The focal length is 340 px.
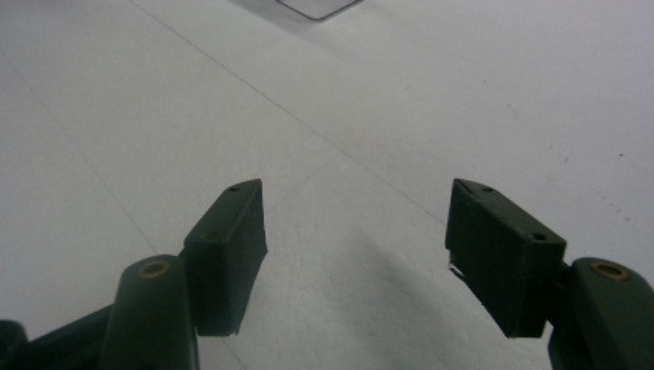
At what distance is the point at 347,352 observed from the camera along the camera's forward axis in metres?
0.118

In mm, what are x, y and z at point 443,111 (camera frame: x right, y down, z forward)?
(66, -42, 187)

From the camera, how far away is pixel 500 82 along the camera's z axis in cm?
20.0

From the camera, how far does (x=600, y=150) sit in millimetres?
169

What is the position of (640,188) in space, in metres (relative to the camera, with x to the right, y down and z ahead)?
(0.147, 0.001, 0.155)

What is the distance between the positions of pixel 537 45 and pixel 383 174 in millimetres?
154

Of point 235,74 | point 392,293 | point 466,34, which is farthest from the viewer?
point 466,34

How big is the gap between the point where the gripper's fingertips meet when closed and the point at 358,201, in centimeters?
4.3

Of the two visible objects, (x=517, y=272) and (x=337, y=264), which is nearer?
(x=517, y=272)

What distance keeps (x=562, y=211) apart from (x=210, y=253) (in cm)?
15.3

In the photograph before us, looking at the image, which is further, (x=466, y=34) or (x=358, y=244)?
(x=466, y=34)

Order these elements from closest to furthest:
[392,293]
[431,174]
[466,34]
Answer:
[392,293] < [431,174] < [466,34]

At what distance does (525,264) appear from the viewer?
0.068m

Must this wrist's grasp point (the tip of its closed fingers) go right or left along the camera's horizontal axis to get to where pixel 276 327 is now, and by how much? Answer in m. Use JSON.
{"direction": "left", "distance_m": 0.027}

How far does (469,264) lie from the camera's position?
0.292 feet

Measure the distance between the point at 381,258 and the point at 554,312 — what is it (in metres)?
0.075

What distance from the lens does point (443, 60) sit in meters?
0.213

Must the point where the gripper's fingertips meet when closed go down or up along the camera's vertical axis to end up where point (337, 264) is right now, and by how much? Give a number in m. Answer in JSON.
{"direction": "down", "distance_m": 0.024}

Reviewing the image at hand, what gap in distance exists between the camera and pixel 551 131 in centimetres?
17.7

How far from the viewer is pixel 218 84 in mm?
203

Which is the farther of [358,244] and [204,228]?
[358,244]

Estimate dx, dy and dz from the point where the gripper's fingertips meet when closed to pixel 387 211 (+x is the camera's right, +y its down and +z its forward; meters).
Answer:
(0.019, 0.004, 0.039)

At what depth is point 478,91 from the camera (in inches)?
7.72

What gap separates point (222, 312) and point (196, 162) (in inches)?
4.44

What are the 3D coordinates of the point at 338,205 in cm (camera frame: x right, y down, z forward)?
(0.6, 0.9, 15.4)

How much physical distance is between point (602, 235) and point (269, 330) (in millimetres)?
144

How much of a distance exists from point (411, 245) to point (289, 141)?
8.2 cm
